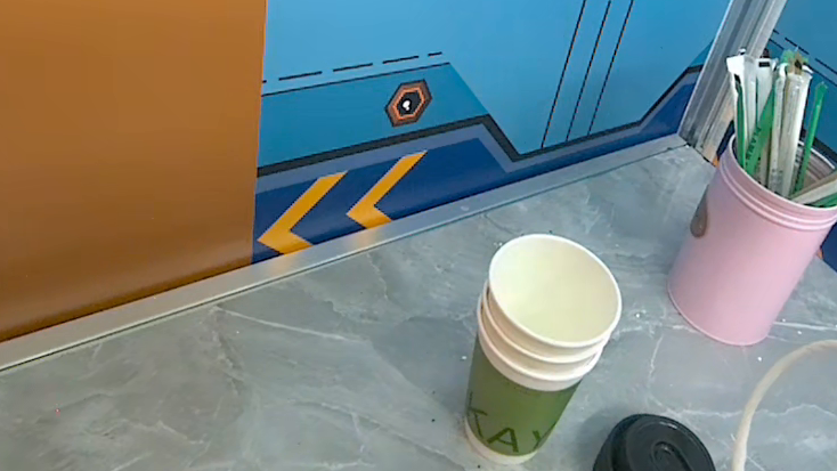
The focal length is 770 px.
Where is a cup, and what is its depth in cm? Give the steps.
Location: (551, 306)
Endpoints: (506, 462), (568, 240)
Apparent size = √((568 - 506)² + (462 - 240)²) = 230 px
Real size ≈ 15.3 cm
Depth = focal length · real size / apparent size = 770 · 15.3 / 230 = 51.2 cm
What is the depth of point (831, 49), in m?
0.873
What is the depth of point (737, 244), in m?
0.661
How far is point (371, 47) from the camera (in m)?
0.613
